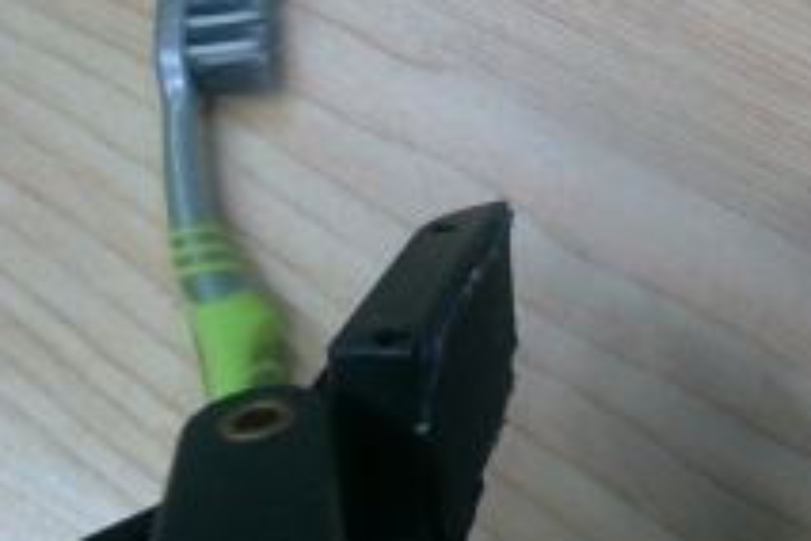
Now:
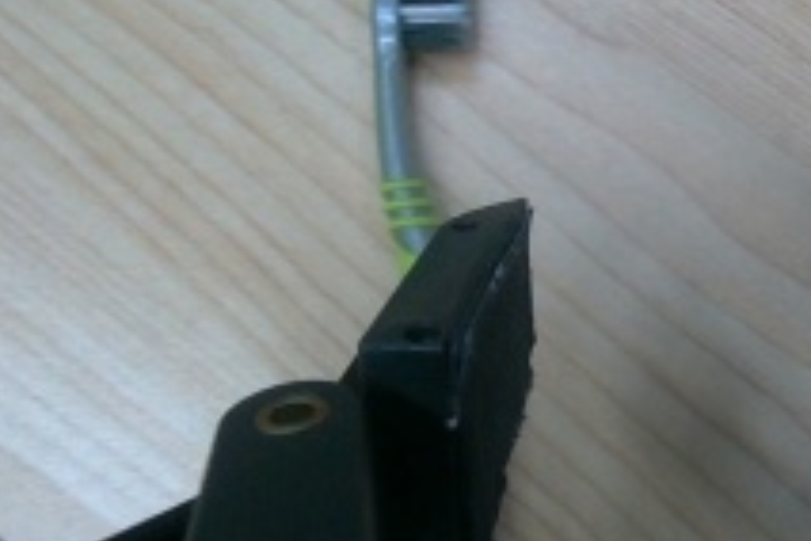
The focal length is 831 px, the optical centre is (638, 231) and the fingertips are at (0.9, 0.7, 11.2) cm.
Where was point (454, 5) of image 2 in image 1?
[247, 41]
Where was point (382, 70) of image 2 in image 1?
[171, 114]
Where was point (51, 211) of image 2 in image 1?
out of view
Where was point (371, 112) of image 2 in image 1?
[161, 160]
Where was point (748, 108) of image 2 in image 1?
[578, 114]
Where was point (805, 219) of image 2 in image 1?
[647, 220]
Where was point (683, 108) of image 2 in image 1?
[509, 122]
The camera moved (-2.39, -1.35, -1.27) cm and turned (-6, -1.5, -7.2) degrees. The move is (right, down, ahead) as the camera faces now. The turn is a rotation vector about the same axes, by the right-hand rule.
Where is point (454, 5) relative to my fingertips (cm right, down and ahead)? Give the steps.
In image 1: (247, 41)
Lens distortion: small
With the camera's turn undone = (247, 41) rotated by (6, 1.5, 7.2) degrees = (294, -98)
Parallax in x = 294 - 454 = -160 px
Pixels from centre = 294 - 638 = -344 px
Depth = (focal length × move right - pixels from centre × move ahead) / parallax = (831 × (-2.39) - (-344) × (-1.27)) / (-160) = (-1986.09 - 436.88) / (-160) = -2422.97 / (-160) = 15.1 cm
Right of the camera = (x - centre x) × depth / focal length = (454 - 638) × 15.1 / 831 = -3.3 cm
Down from the camera = (y - centre y) × depth / focal length = (5 - 231) × 15.1 / 831 = -4.1 cm
Offset = (right, down, depth) - fingertips = (-3.3, -4.1, 15.1) - (0.9, 0.7, 11.2) = (-4.2, -4.8, 3.9) cm
Between the fingers? no
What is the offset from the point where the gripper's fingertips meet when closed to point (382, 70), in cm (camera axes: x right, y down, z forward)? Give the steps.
In image 1: (171, 114)
Lens distortion: small
With the camera's turn undone = (171, 114) rotated by (6, 1.5, 7.2) degrees = (212, -31)
Parallax in x = 212 - 382 = -170 px
Pixels from centre = 212 - 638 = -426 px
Depth = (focal length × move right - pixels from centre × move ahead) / parallax = (831 × (-2.39) - (-426) × (-1.27)) / (-170) = (-1986.09 - 541.02) / (-170) = -2527.11 / (-170) = 14.9 cm
Right of the camera = (x - centre x) × depth / focal length = (382 - 638) × 14.9 / 831 = -4.6 cm
Down from the camera = (y - centre y) × depth / focal length = (70 - 231) × 14.9 / 831 = -2.9 cm
Offset = (right, down, depth) - fingertips = (-4.6, -2.9, 14.9) - (0.9, 0.7, 11.2) = (-5.5, -3.6, 3.7) cm
Between the fingers? no
